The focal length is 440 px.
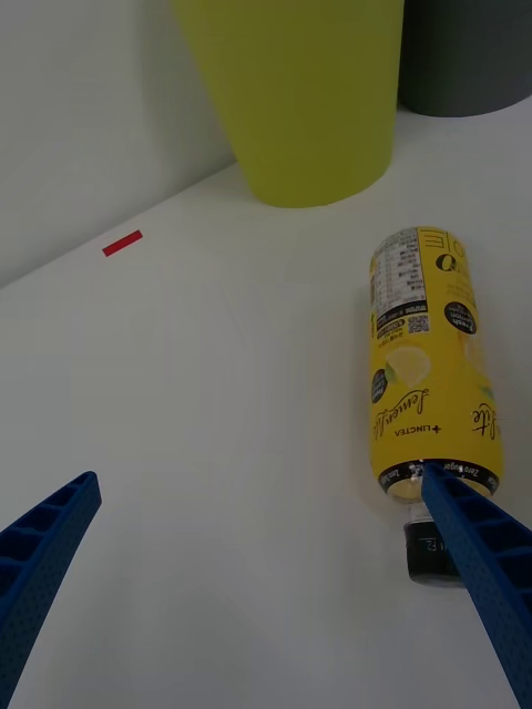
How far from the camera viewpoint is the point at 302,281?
1.207 ft

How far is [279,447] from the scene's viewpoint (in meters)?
0.275

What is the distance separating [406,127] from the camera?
477mm

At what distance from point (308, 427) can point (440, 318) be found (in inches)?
4.06

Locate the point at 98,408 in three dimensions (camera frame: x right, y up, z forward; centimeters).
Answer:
(-13.0, -4.0, 33.9)

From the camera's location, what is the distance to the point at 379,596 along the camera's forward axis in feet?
0.691

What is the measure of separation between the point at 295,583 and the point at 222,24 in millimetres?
366

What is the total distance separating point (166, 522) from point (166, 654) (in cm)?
6.8

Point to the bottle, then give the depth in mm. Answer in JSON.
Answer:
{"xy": [432, 377], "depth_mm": 216}

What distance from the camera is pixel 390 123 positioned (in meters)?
0.404

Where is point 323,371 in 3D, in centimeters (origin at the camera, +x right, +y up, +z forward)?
(4.1, -1.0, 30.2)

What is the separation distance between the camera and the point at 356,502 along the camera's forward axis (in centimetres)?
24.1

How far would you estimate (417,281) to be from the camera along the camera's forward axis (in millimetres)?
255

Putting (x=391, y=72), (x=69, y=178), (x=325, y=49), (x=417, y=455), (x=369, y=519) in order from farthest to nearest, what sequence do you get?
(x=69, y=178) → (x=391, y=72) → (x=325, y=49) → (x=369, y=519) → (x=417, y=455)

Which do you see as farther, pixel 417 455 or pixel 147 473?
pixel 147 473

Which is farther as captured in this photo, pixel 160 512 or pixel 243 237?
pixel 243 237

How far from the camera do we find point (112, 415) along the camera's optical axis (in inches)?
12.99

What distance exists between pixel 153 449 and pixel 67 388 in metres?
0.115
